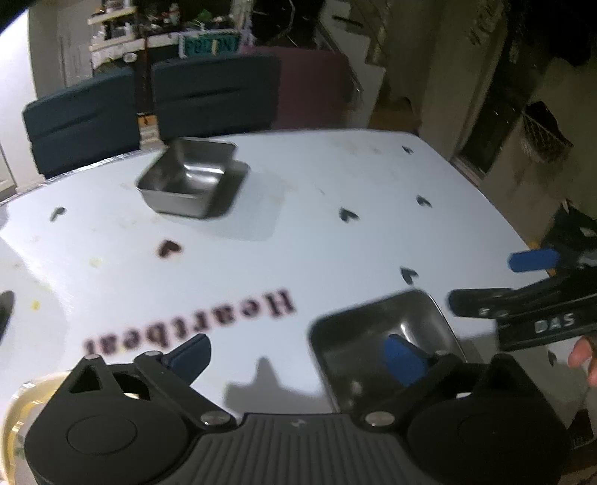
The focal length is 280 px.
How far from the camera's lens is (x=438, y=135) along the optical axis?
2366 mm

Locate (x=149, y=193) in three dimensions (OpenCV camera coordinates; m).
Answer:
(-0.170, -0.090, 0.281)

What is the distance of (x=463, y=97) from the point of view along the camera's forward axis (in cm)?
187.0

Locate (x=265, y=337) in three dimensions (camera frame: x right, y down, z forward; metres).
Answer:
(-0.027, 0.058, 0.242)

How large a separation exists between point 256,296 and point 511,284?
0.377m

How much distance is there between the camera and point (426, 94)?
7.328ft

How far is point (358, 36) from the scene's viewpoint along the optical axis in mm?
1492

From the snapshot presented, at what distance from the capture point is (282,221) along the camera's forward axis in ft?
1.108

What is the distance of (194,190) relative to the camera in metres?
0.359

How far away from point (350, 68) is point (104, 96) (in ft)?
6.000

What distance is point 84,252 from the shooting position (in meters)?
0.263

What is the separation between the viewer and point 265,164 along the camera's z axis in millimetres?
413

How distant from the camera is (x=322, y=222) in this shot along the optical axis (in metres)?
0.347

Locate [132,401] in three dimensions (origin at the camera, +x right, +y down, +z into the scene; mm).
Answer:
(-44, 35, 59)

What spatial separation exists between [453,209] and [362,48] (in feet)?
6.557

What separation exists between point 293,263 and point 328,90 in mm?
1888

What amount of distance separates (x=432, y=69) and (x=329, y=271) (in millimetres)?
2952

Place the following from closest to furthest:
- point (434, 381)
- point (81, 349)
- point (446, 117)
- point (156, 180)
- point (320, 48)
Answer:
1. point (434, 381)
2. point (81, 349)
3. point (156, 180)
4. point (320, 48)
5. point (446, 117)

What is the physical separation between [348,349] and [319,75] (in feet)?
6.272

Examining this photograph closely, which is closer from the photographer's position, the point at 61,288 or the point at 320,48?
the point at 61,288

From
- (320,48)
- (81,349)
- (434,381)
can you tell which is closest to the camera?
(434,381)

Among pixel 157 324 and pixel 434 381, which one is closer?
pixel 434 381
